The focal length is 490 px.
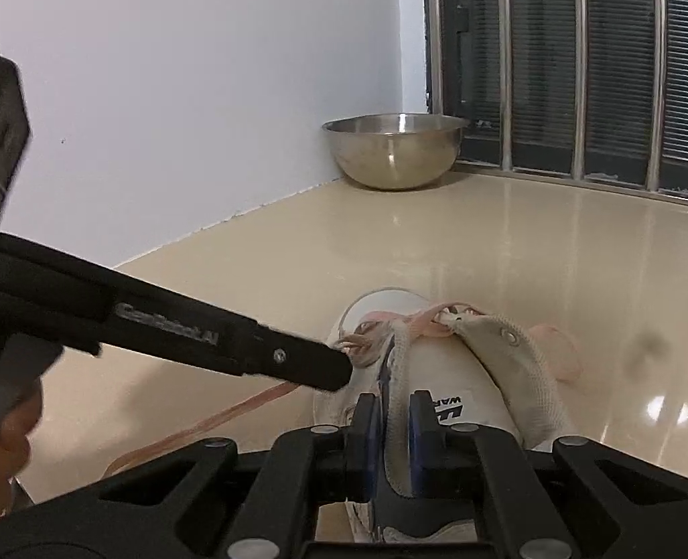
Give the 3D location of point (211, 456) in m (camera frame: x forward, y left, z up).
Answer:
(0.084, 0.024, -0.031)

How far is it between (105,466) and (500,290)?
34.6 centimetres

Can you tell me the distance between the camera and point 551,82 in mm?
753

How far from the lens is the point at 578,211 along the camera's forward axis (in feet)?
2.086

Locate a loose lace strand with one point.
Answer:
(220, 419)

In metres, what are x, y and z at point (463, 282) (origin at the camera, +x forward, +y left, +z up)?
(0.452, -0.110, -0.002)

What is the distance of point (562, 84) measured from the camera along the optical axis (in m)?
0.741

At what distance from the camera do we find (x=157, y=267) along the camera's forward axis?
0.539m

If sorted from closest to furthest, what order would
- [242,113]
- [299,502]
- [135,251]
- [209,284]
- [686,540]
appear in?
1. [686,540]
2. [299,502]
3. [209,284]
4. [135,251]
5. [242,113]

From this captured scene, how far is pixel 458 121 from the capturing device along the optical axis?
0.785 metres

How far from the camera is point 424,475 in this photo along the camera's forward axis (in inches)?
3.48

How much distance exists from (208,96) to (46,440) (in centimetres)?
47.3

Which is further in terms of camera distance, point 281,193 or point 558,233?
point 281,193

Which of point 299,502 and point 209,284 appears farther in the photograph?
point 209,284

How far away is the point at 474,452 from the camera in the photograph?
89 millimetres

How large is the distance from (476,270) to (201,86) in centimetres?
41.1

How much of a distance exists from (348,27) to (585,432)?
0.769 m

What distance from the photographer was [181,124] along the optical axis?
58.1 cm
